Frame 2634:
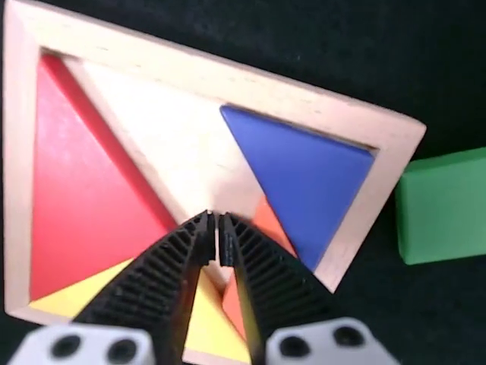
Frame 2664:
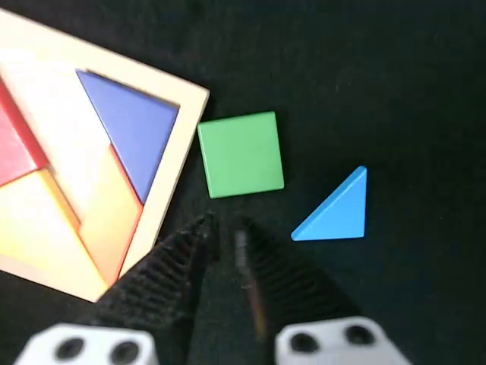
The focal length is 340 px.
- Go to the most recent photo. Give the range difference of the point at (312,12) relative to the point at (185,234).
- About 3.5 centimetres.
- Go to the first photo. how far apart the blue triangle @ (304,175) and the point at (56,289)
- About 10.5 centimetres.
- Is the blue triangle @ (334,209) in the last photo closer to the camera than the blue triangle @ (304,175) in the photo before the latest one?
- No.
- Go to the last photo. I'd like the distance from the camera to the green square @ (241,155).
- About 15.5 centimetres.
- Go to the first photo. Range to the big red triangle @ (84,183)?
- About 11.4 centimetres.
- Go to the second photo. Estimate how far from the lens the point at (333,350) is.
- About 7.3 centimetres.
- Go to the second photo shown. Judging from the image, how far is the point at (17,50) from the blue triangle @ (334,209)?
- About 16.0 centimetres.
